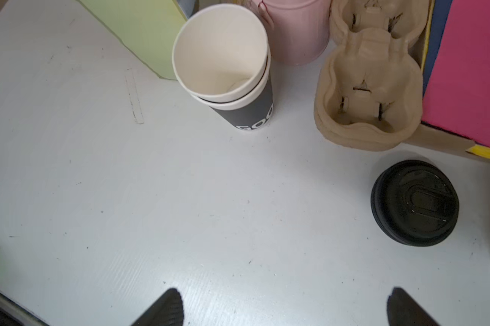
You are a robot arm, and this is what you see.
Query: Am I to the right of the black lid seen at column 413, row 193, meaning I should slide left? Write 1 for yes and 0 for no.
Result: 0
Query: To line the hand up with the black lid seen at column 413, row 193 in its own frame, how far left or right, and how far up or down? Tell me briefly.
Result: The gripper should go 14.5 centimetres right and 6.6 centimetres down.
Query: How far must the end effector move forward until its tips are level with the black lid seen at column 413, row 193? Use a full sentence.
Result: Moving straight along its axis, the tool tip reaches the level of the black lid seen at column 413, row 193 after 17.3 centimetres.
